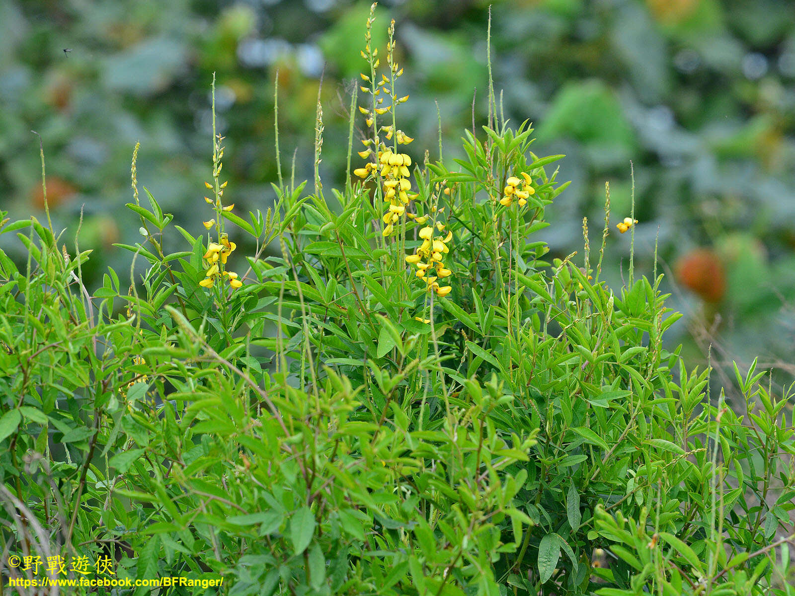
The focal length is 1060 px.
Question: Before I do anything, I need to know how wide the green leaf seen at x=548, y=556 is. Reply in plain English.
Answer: I'd say 2 cm.

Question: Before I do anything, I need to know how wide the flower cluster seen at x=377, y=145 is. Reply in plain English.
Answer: I'd say 6 cm.

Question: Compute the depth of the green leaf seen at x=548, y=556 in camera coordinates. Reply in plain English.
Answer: The depth is 117 cm.

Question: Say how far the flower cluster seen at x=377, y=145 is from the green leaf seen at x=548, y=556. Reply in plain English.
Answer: Roughly 51 cm.

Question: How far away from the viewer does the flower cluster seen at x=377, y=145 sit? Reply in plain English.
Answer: Depth: 126 cm.

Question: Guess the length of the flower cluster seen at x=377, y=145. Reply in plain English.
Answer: About 27 cm.

